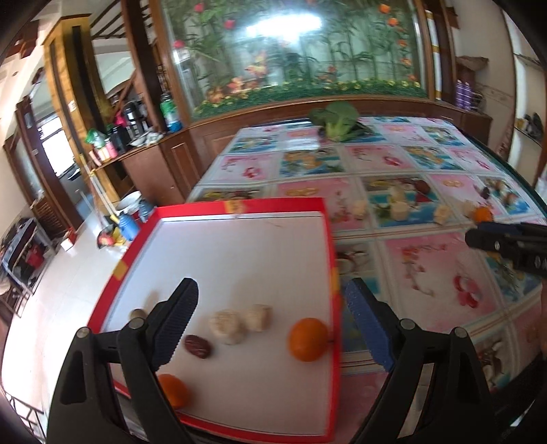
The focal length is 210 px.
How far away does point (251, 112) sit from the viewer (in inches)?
46.97

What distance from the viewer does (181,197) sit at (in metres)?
1.493

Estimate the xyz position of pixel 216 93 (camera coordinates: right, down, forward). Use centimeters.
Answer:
(-36.6, -88.6, 117.8)

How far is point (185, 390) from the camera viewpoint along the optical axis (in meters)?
0.118

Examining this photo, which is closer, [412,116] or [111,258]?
[412,116]

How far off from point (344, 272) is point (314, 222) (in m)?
0.083

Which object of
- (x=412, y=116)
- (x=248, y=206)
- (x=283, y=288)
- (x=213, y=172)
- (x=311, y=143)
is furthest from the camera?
(x=412, y=116)

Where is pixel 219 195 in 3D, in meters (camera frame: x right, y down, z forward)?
(-0.090, -0.052, 0.362)

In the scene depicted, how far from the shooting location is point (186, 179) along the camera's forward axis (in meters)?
1.457

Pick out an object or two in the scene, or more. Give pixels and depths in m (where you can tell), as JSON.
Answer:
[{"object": "floor", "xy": [62, 290]}, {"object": "green leafy vegetable", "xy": [337, 121], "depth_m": 0.436}, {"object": "tablecloth", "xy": [427, 283], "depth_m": 0.167}, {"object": "aquarium", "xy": [291, 51], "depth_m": 0.983}, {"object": "small brown fruit", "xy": [138, 313], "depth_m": 0.173}, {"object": "dark red date", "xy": [197, 346], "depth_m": 0.148}]

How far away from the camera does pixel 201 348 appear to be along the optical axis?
5.78 inches

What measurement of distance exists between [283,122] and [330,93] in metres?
0.759

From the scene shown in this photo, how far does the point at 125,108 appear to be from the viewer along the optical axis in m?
1.221

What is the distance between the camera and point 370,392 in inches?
4.32

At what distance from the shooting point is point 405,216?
0.765 ft

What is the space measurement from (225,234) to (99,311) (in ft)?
0.655

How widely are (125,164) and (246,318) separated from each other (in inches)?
66.59

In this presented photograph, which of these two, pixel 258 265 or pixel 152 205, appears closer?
pixel 258 265
